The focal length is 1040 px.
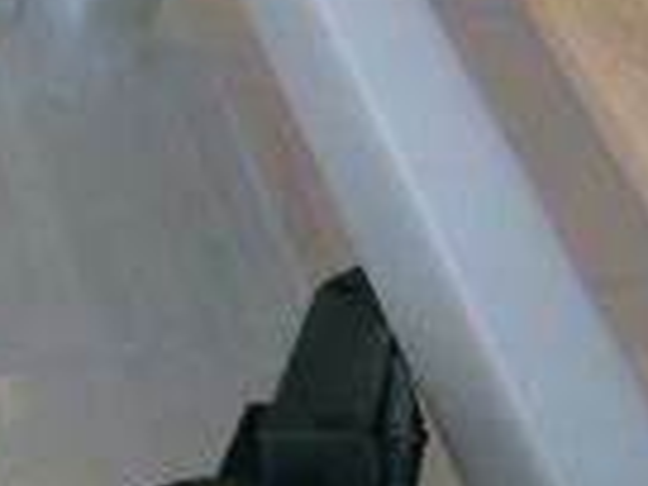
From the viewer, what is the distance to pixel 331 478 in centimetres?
7.3

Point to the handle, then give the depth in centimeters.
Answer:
(431, 216), 9.0 centimeters

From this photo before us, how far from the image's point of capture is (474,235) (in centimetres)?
9.0

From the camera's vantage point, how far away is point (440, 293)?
8.8 cm

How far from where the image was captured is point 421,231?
8.9cm

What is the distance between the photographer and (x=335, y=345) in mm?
88
